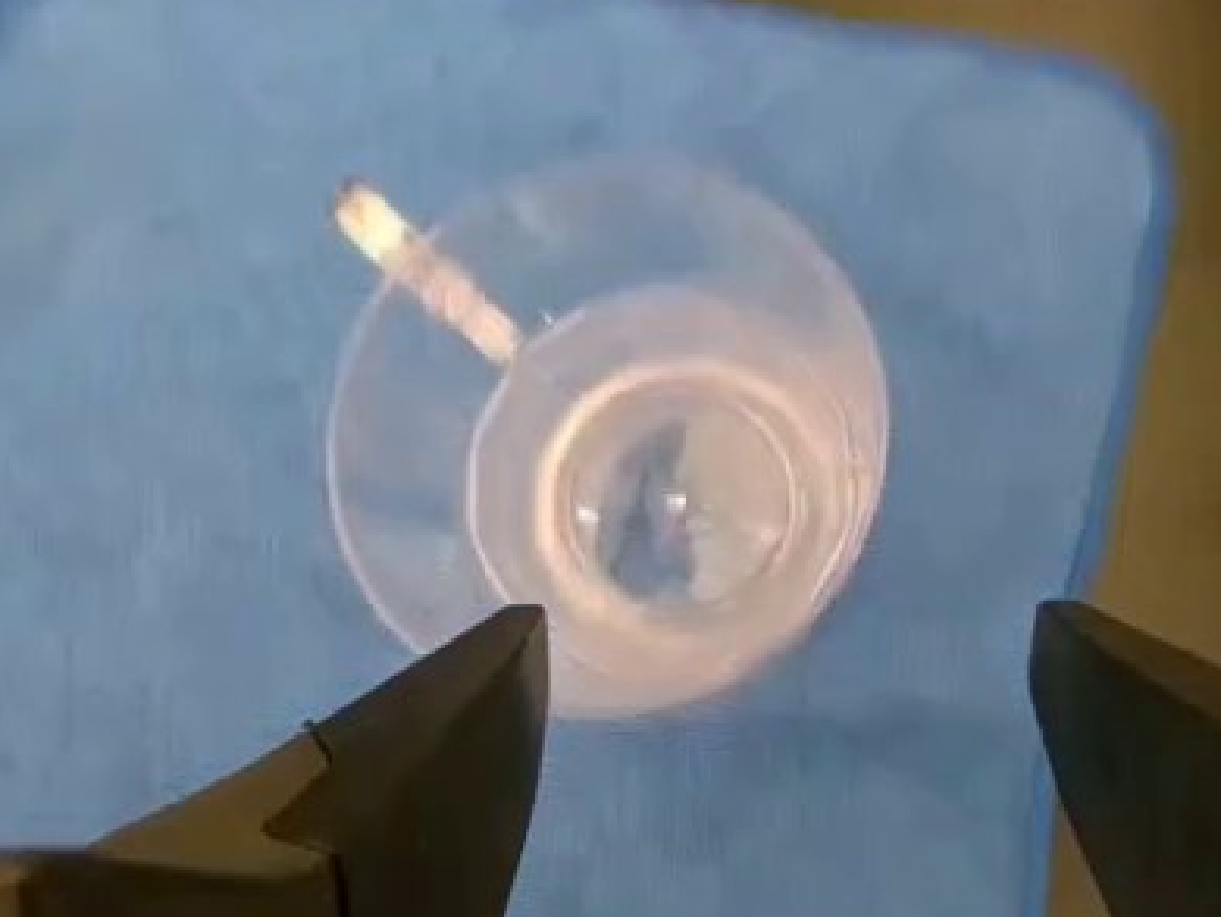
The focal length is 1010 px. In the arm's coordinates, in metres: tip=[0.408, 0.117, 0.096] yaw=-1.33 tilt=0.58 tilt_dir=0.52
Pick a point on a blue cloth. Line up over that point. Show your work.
Blue cloth: pixel (92, 624)
Where the gripper would land: (827, 651)
Offset right in the picture ≈ -0.166 m
Offset up in the picture ≈ 0.006 m
Picture right, in the arm's axes = (cos(yaw), sin(yaw)) = (cos(-1.33), sin(-1.33)) = (0.238, -0.971)
Picture up, in the arm's axes = (-sin(yaw), cos(yaw)) = (0.971, 0.238)
Move = offset right × picture right + offset up × picture up = -0.166 × (0.238, -0.971) + 0.006 × (0.971, 0.238) = (-0.034, 0.163) m
Target = tip + move = (0.408, 0.117) + (-0.034, 0.163) = (0.374, 0.280) m
Length of the move = √((-0.034)² + 0.163²) = 0.167 m
Lined up before the move (within 0.02 m)? 0.167 ≥ 0.02, so no
